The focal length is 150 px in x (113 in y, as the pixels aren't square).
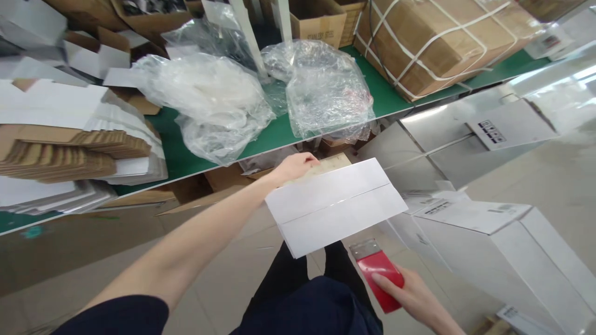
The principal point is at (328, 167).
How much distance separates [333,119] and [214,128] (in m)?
0.45

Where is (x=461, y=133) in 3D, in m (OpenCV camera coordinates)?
(0.709, -0.240, 0.781)

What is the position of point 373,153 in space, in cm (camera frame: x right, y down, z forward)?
(31.9, -14.0, 106.4)

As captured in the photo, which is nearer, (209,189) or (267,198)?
(267,198)

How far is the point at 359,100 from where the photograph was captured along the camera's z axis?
0.57 m

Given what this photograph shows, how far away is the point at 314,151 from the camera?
1225 millimetres

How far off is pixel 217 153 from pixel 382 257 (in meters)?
0.63

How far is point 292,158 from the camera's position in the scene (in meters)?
0.35

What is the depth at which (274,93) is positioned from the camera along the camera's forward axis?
2.053 ft

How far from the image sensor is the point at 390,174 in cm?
100.0

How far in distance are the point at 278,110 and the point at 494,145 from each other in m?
1.07

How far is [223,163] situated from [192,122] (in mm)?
199

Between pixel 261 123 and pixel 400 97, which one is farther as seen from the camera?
pixel 400 97

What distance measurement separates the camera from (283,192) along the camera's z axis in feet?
1.48

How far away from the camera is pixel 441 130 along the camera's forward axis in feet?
2.53

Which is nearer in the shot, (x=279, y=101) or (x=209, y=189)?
(x=279, y=101)

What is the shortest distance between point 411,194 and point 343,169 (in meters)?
0.81

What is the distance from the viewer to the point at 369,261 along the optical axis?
0.31m

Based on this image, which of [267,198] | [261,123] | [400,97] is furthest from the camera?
[400,97]

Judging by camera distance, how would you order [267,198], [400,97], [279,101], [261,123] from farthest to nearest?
[400,97] > [279,101] > [261,123] > [267,198]

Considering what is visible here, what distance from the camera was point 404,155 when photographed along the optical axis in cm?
82.8

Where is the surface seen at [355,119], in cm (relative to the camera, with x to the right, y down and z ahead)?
(10.2, -25.2, 57.6)

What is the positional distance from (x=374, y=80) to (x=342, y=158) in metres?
0.60
